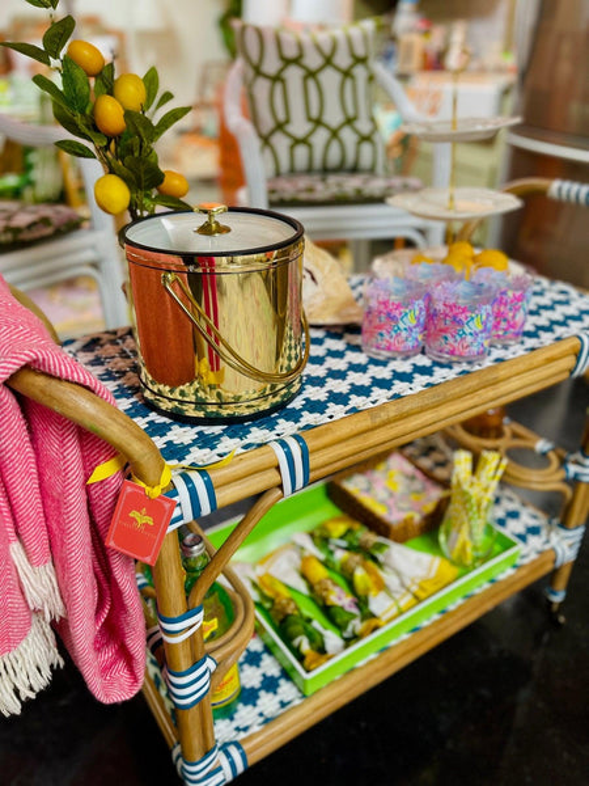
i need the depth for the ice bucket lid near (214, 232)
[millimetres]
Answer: 997 millimetres.
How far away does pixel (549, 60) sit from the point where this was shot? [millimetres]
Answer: I'd say 2446 millimetres.
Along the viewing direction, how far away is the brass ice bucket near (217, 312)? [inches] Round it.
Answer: Roughly 38 inches from the viewpoint.
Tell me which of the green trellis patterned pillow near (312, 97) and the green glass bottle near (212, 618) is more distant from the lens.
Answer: The green trellis patterned pillow is further.
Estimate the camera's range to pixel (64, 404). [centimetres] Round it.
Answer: 87 centimetres from the camera.
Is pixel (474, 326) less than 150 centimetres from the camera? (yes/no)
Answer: Yes
